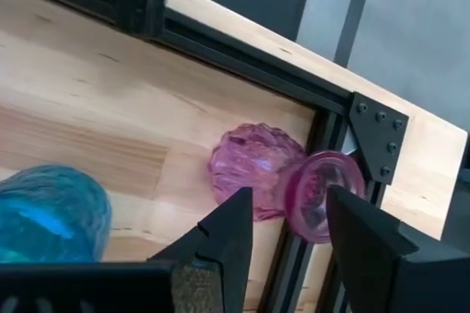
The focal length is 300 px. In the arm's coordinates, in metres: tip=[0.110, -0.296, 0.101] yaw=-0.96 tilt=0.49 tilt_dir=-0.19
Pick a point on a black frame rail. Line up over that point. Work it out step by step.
Black frame rail: at (126, 7)
Spot straight below the gripper: (221, 168)
Offset right in the picture ≈ -0.060 m
Offset up in the picture ≈ 0.092 m
Picture right, in the arm's axes = (cos(yaw), sin(yaw)) = (cos(-0.96), sin(-0.96)) = (0.574, -0.819)
Picture up, in the arm's axes = (-sin(yaw), cos(yaw)) = (0.819, 0.574)
Move = offset right × picture right + offset up × picture up = -0.060 × (0.574, -0.819) + 0.092 × (0.819, 0.574) = (0.041, 0.102) m
New position = tip + move = (0.110, -0.296) + (0.041, 0.102) = (0.151, -0.194) m
Distance to move = √(0.041² + 0.102²) = 0.110 m
Lined up before the move (within 0.02 m)? 0.110 ≥ 0.02, so no
